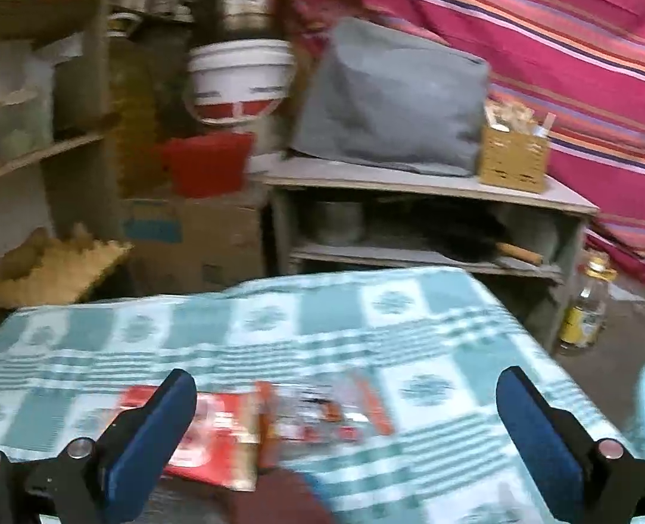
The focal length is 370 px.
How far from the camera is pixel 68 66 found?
1.963 feet

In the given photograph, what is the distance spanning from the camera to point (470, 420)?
28.6cm

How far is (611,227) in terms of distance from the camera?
1025 mm

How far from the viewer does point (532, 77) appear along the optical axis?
874 millimetres

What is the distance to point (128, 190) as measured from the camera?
804mm

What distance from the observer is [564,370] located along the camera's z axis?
0.967m

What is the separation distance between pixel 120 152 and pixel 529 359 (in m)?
0.905

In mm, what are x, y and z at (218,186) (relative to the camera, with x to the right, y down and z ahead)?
(-238, -173, 808)

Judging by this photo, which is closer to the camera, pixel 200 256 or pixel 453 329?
pixel 453 329

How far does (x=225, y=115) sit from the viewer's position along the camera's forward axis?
2.973 feet

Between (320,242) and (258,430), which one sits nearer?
(258,430)

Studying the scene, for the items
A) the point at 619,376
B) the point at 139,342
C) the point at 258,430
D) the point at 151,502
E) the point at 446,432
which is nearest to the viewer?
the point at 151,502

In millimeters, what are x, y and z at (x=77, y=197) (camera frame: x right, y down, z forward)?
(-602, -160, 749)

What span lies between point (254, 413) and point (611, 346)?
1379 millimetres

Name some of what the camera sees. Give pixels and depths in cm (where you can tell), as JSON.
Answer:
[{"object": "clear red-printed wrapper", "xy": [327, 415]}, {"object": "checked table", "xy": [404, 320], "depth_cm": 43.0}, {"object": "red wrapper", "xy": [211, 442], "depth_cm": 22.0}]

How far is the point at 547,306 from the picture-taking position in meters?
0.871

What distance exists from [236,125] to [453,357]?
81.5cm

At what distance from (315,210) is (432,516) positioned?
2.609 feet
